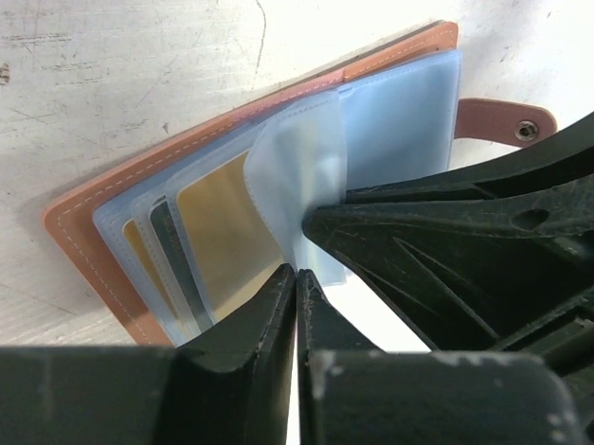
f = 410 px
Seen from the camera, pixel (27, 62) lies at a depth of 9.1 cm.
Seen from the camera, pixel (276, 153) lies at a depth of 13.8 cm.
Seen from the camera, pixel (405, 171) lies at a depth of 17.6 cm.
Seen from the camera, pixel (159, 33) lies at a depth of 10.4 cm.
